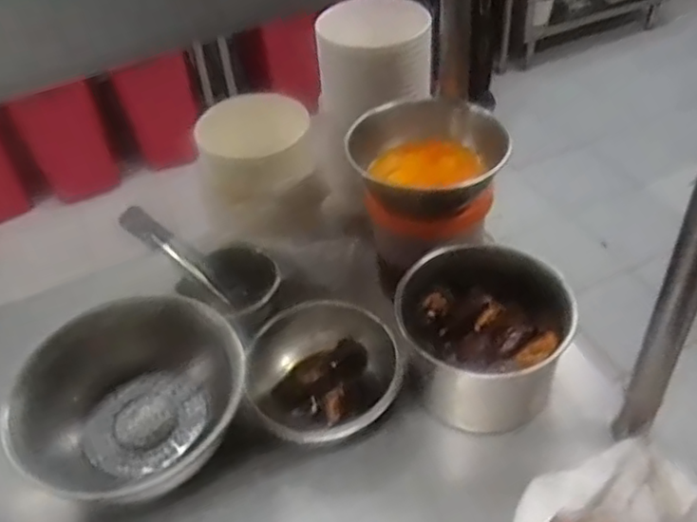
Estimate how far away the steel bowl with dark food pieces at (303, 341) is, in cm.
69.6
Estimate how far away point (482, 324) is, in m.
0.631
